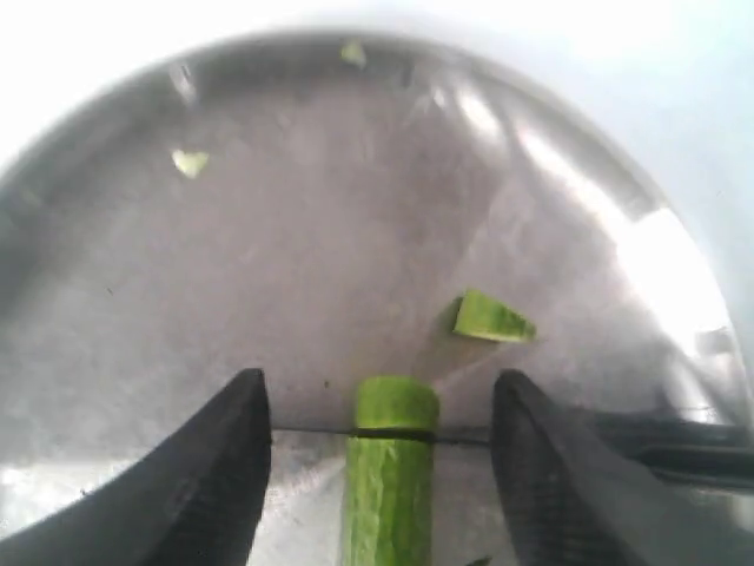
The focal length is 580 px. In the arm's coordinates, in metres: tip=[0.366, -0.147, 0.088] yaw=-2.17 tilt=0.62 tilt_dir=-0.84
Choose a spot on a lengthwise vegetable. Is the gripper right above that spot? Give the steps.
Lengthwise vegetable: at (389, 484)
Where the gripper would land: (343, 407)
Error right in the picture ≈ 0.010 m
Error up in the picture ≈ -0.020 m
Picture right, in the arm's axes = (cos(yaw), sin(yaw)) = (cos(-2.17), sin(-2.17)) = (-0.564, -0.826)
Picture up, in the arm's axes = (-sin(yaw), cos(yaw)) = (0.826, -0.564)
Move = error right · picture right + error up · picture up = 0.010 · (-0.564, -0.826) + (-0.020) · (0.826, -0.564) = (-0.022, 0.003) m
New position = tip + move = (0.366, -0.147) + (-0.022, 0.003) = (0.344, -0.144) m
Distance to move = √((-0.022)² + 0.003²) = 0.022 m
Lined up (within 0.02 m)? 0.022 ≥ 0.02, so no
